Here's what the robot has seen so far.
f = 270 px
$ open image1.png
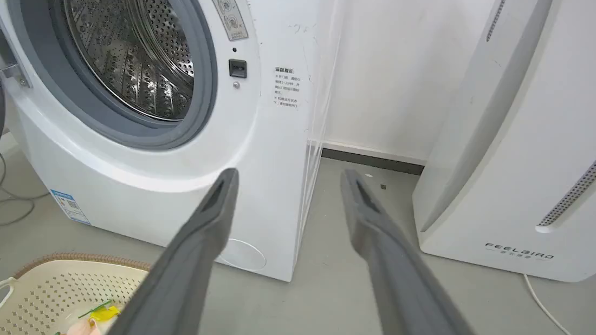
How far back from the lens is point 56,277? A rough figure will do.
475 millimetres

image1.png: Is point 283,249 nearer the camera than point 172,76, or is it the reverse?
Point 283,249

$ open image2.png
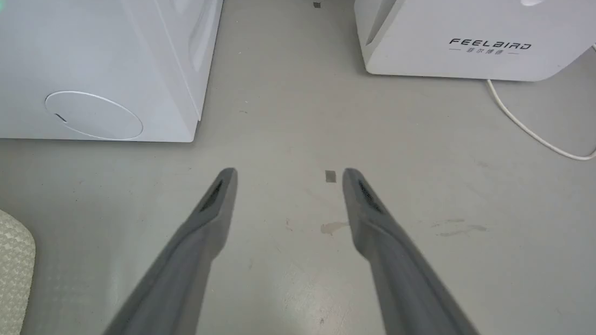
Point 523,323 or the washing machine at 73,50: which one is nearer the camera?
The washing machine at 73,50

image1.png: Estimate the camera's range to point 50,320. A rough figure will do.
484 millimetres

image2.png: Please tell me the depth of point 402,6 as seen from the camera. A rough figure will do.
382 millimetres

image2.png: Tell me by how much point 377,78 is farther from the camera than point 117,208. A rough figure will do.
161 millimetres

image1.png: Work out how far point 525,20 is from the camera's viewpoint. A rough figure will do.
387 millimetres

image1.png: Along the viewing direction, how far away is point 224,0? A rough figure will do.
286 millimetres

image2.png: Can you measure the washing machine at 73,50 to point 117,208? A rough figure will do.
224 millimetres

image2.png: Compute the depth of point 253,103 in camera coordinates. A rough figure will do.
481 millimetres

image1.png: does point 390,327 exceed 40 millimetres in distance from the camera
Yep

